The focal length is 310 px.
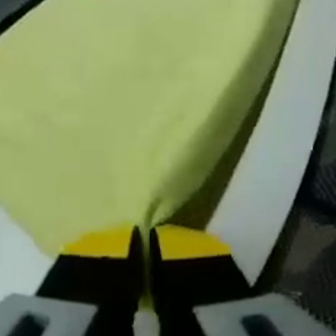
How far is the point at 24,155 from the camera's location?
0.17 meters

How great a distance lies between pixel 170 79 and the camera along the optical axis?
191mm

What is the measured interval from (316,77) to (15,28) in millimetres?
250

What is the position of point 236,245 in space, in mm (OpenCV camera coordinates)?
(34, 40, 150)

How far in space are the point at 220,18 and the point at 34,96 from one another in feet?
0.51

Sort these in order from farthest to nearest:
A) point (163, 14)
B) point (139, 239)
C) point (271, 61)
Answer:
point (163, 14)
point (271, 61)
point (139, 239)

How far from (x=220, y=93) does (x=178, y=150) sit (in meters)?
0.05

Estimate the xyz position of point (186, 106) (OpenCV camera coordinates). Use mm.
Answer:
(11, -34, 172)

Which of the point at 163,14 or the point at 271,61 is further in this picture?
the point at 163,14

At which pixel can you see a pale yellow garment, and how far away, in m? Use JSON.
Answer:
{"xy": [128, 53], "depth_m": 0.205}

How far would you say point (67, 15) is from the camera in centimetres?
22.8

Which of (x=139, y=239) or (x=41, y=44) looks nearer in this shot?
(x=139, y=239)

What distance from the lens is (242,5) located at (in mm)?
226

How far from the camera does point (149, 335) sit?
130mm

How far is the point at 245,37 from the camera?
0.20 metres

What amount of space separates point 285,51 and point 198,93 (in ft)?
0.29

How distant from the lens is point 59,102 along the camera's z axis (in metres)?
0.19

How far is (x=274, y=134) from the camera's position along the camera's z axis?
0.18m
